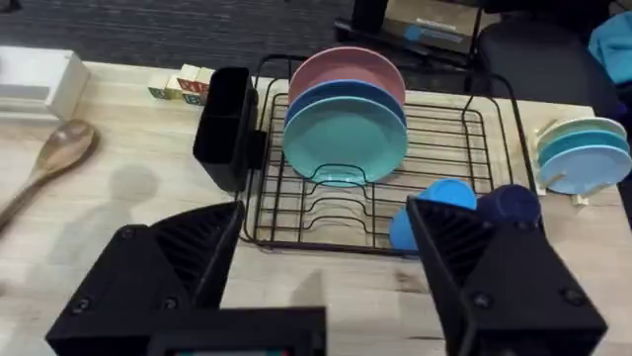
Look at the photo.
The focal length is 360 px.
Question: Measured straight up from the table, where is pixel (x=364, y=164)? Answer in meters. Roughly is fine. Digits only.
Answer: 0.04

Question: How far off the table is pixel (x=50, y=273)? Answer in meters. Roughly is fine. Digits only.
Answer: 0.00

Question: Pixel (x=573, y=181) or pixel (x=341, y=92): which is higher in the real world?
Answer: pixel (x=341, y=92)

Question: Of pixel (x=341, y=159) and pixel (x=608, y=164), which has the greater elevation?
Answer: pixel (x=608, y=164)

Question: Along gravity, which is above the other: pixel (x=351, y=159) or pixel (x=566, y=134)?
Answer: pixel (x=566, y=134)

